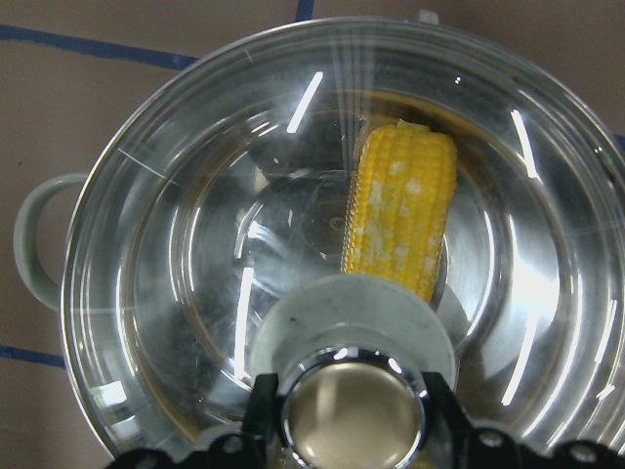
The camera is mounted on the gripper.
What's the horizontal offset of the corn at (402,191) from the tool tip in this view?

right 3.1 cm

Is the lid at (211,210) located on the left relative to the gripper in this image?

yep

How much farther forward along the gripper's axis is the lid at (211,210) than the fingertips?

11.4 cm

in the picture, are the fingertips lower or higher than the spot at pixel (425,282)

lower

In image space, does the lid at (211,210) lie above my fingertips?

yep

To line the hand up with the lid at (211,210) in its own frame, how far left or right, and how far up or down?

left 7.4 cm / up 6.3 cm

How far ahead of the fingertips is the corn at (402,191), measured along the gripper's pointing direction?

6.7 cm

